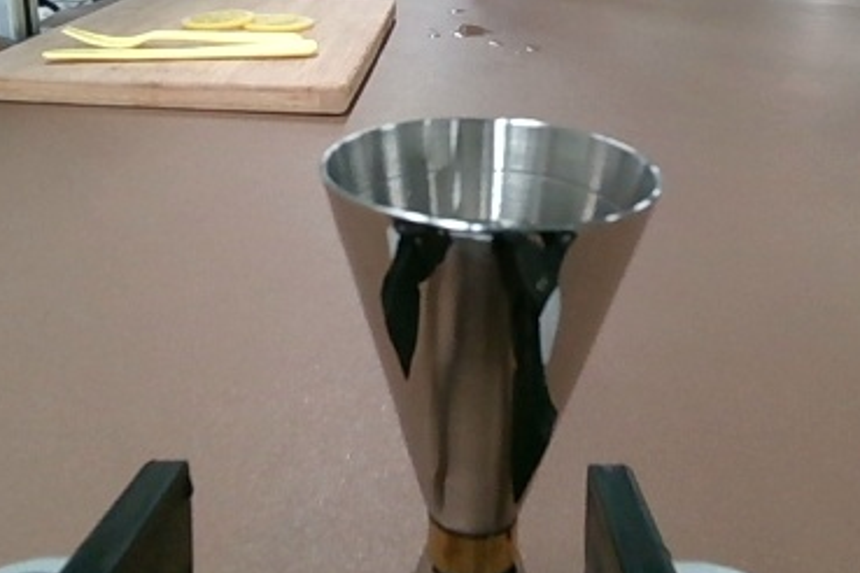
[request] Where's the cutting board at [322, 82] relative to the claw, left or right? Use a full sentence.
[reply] The cutting board lies to the gripper's left.
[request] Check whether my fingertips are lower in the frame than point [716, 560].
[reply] No.
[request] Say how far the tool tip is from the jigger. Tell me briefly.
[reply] Straight-line range from the fingertips to the jigger: 80 mm.
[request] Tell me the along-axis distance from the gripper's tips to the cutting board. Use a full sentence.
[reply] The cutting board lies ahead of the gripper tips, along the gripper axis, by 391 mm.
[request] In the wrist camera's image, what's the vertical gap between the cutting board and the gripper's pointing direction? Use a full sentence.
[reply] In the tool frame, the up-or-down offset from the tool line to the cutting board is 73 mm up.
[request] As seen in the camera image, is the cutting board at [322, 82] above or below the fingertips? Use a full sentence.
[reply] The cutting board at [322, 82] appears above the fingertips in the camera image.
